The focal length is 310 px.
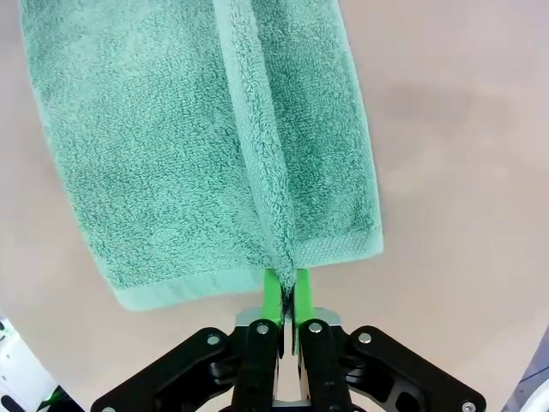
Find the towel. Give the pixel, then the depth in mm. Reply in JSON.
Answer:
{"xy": [197, 145], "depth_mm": 155}

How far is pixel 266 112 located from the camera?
13.6 cm

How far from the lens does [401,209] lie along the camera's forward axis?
0.577 feet

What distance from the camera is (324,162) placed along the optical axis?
16.5cm

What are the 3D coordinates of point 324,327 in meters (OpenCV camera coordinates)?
(0.017, 0.040, 0.102)

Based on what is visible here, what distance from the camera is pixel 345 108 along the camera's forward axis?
153 mm

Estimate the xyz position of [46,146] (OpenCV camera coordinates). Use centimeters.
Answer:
(-15.5, -4.4, 16.6)

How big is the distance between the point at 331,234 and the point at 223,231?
0.207 ft

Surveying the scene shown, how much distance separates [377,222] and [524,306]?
0.188 m

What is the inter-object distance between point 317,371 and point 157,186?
0.128 meters

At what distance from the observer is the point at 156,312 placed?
21.8cm

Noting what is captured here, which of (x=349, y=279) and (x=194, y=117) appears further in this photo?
(x=349, y=279)

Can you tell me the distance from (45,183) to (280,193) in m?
0.168

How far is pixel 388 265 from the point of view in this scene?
192mm

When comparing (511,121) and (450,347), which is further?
(450,347)

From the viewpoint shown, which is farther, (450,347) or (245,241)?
(450,347)

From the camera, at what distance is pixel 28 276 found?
0.705ft

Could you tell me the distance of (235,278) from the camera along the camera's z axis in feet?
0.613
